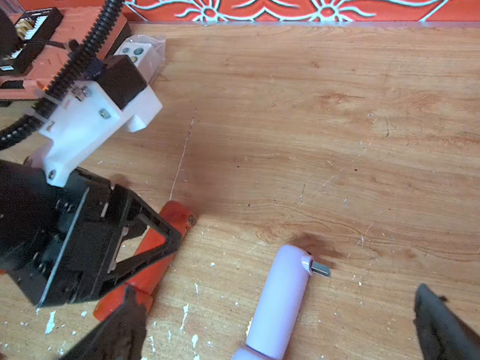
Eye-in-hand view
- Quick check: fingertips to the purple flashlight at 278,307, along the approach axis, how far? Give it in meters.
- 0.104 meters from the fingertips.
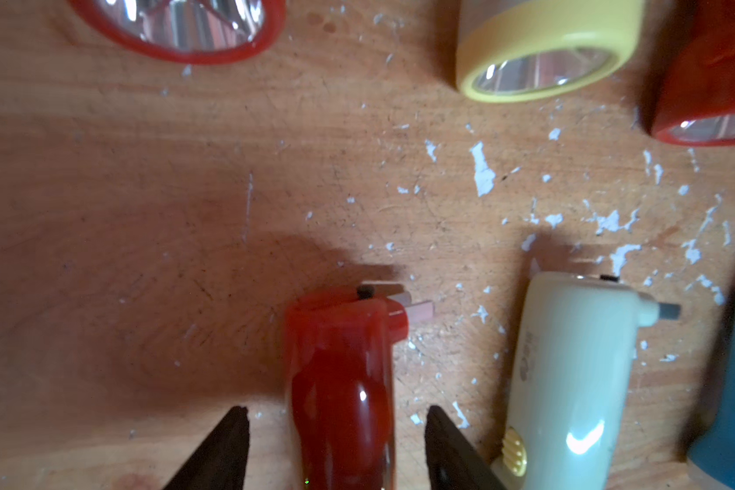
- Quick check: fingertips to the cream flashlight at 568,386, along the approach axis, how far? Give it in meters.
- 0.018 meters from the fingertips.
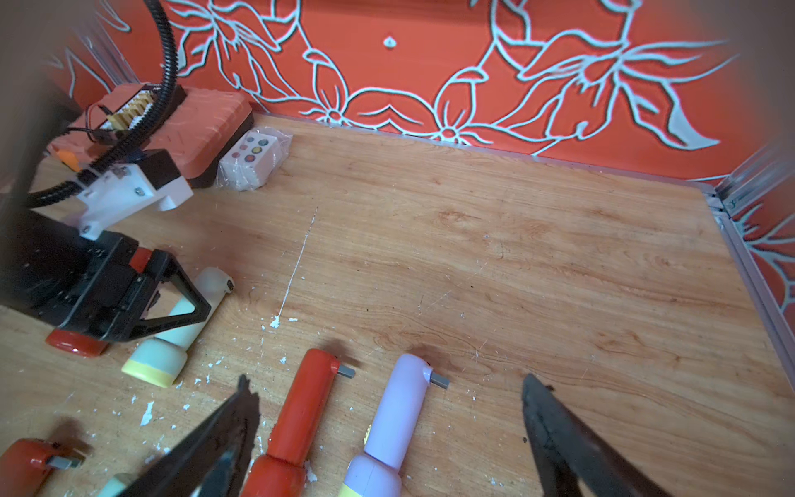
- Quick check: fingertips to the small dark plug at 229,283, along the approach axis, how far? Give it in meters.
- 0.226 meters from the fingertips.
